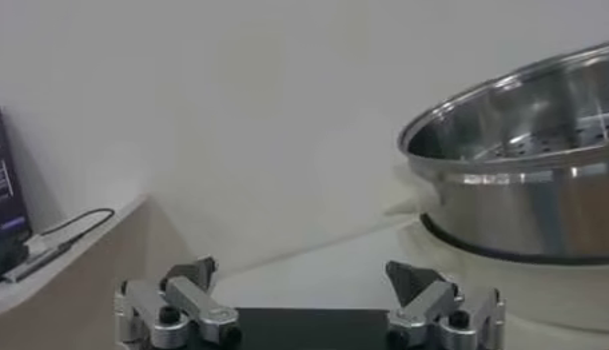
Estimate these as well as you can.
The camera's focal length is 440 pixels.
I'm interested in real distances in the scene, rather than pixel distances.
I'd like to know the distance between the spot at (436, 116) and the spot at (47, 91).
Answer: 697 millimetres
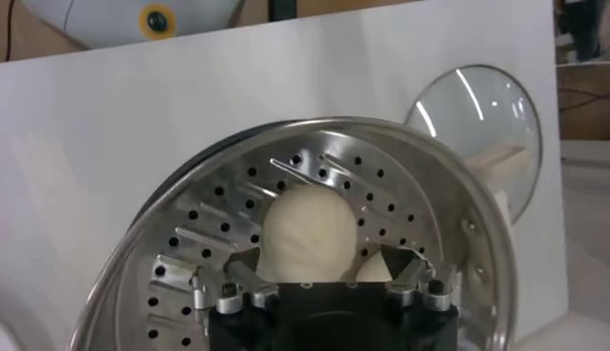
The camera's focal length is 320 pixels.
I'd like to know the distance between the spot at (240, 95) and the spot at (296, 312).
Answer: 293 millimetres
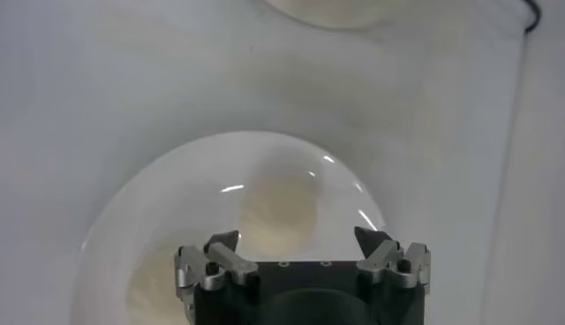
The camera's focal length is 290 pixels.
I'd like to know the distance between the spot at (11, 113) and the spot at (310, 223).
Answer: 291 millimetres
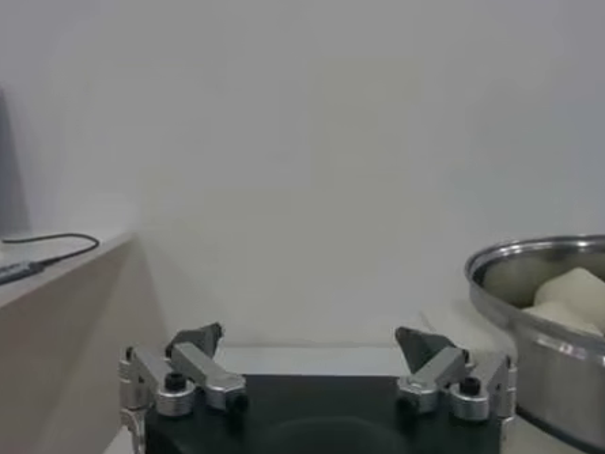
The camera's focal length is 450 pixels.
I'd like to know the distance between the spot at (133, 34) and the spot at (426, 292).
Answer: 608 millimetres
